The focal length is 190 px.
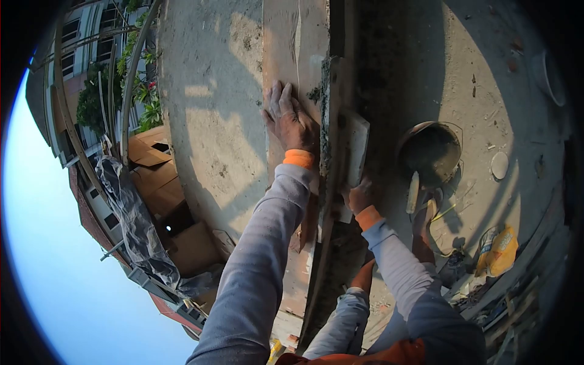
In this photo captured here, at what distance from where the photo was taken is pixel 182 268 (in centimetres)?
86.8

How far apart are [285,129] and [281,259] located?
22.1 centimetres

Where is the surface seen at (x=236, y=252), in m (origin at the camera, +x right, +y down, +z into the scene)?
(-0.083, 0.103, 0.258)

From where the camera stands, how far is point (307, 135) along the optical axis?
1.058 ft

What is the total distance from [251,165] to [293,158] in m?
0.297

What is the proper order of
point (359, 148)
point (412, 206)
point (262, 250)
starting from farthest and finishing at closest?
point (412, 206) > point (359, 148) > point (262, 250)

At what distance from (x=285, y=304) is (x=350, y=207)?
83.4 cm

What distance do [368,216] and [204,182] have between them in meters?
0.703

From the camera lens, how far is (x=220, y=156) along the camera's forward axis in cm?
65.7

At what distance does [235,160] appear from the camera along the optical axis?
24.64 inches

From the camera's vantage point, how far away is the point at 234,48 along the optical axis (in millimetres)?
414

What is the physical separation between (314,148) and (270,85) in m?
0.160

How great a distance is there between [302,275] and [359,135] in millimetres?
529

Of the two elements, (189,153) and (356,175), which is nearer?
(356,175)

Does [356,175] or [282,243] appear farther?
[356,175]

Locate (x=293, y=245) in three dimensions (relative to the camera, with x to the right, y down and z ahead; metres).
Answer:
(0.004, 0.164, 0.482)

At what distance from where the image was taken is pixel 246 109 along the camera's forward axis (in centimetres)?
50.3

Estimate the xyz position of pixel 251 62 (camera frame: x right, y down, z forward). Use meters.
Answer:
(-0.110, -0.327, 0.421)

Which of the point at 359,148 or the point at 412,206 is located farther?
the point at 412,206

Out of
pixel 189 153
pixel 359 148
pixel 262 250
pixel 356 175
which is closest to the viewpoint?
pixel 262 250

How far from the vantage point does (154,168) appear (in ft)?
4.598

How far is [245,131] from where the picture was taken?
0.546 metres

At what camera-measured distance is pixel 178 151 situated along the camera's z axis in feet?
2.606
